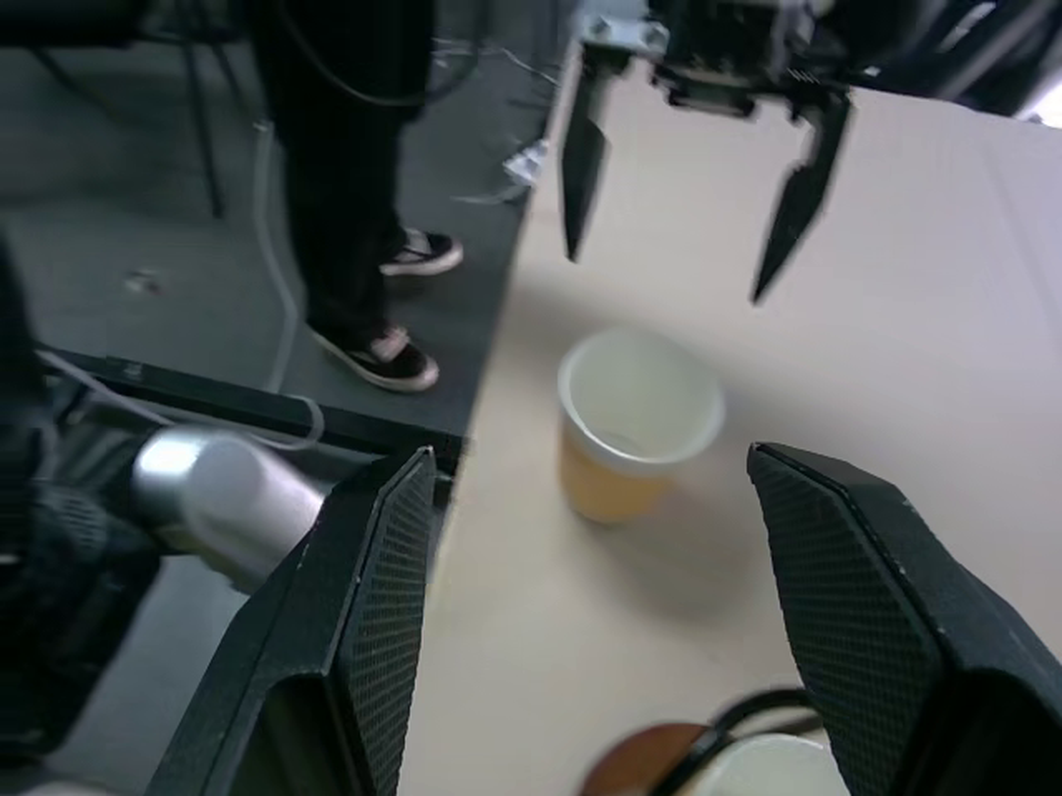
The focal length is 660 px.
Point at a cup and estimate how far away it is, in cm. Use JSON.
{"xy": [643, 405], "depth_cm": 30.9}
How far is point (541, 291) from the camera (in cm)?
42.2
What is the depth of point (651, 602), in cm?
32.0
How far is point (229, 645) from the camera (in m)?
0.063
